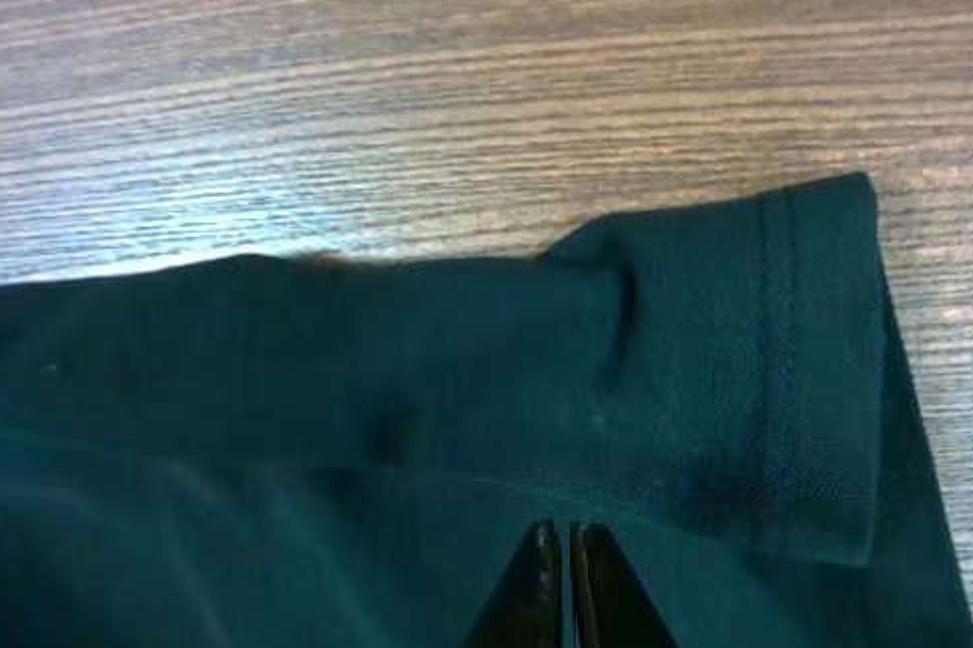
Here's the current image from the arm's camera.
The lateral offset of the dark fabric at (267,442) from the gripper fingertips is 68 mm left.
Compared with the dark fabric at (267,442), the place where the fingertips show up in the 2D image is lower.
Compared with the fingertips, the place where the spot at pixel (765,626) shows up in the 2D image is lower.
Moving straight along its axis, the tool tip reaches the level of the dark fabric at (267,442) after 44 mm.
